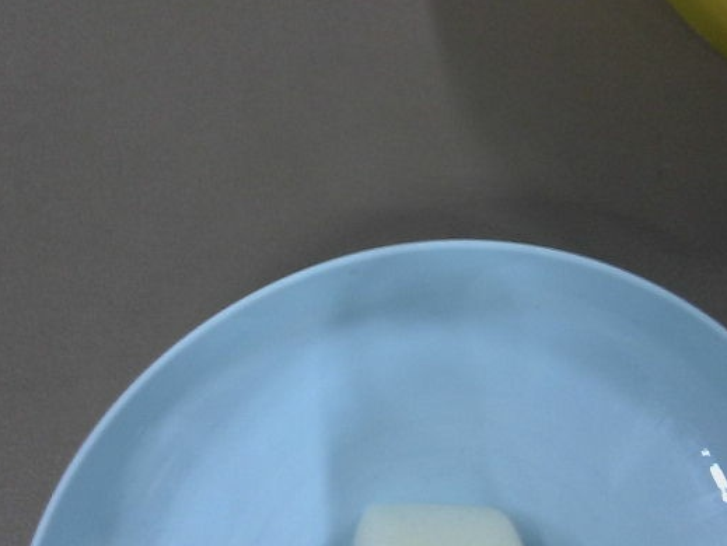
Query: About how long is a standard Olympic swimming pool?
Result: An Olympic swimming pool is 50 metres long.
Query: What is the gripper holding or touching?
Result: Nothing that can be seen
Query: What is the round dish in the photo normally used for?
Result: Serving or holding food
Query: distance camera pixel [133, 492]
Report lengths in mm. Leave out the unit.
Result: 146
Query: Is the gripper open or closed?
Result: Can't tell, it isn't in view
